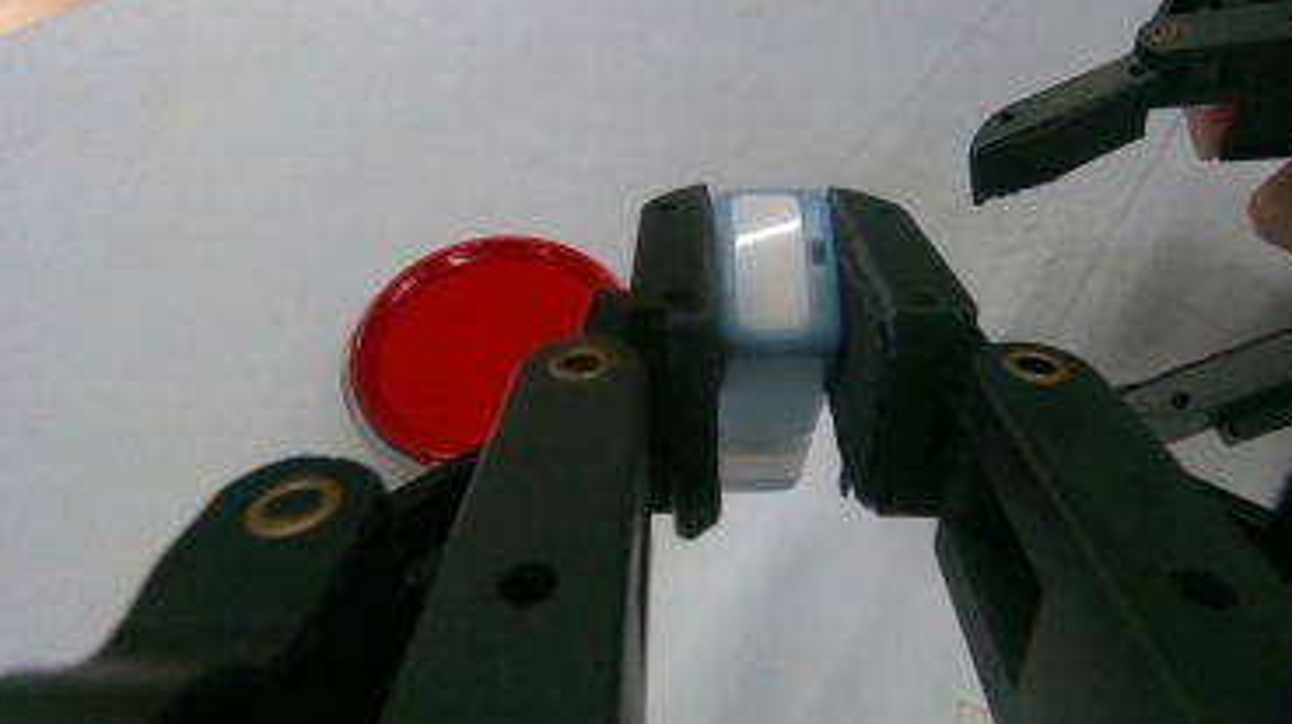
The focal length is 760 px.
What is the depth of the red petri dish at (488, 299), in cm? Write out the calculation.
True span ≈ 7.2 cm
Opposite edges: (372, 435), (539, 242)
Span in pixels = √((539 − 372)² + (435 − 242)²) = 255 px
Depth = focal length × true span / span in pixels = 760 × 7.2 / 255 = 21.5 cm
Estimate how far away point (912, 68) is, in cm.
31.8
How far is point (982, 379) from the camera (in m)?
0.075
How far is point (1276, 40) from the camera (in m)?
0.151
